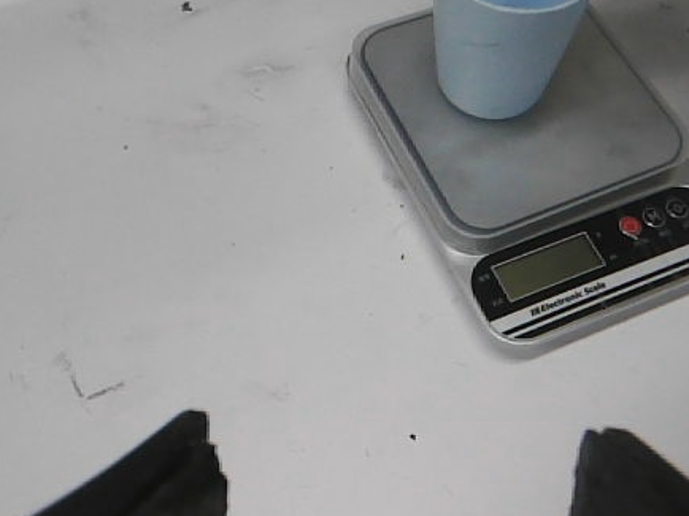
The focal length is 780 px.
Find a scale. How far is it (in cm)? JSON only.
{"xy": [573, 216], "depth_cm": 39.1}
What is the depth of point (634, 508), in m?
0.098
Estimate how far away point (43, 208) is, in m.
0.404
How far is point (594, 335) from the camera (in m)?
0.388
